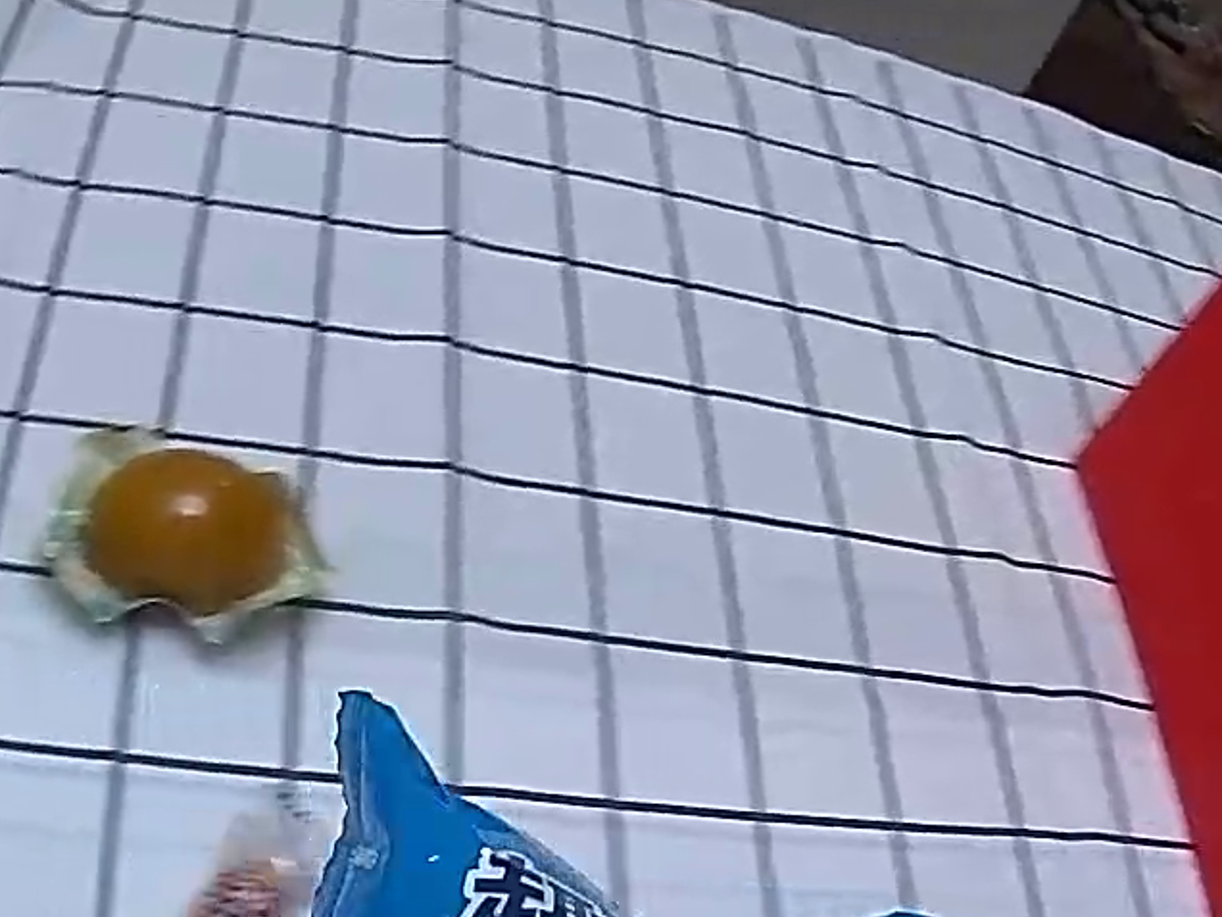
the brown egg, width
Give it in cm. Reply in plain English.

About 4.7 centimetres, judging by the image.

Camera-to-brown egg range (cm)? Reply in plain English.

Estimated at 30.5 centimetres.

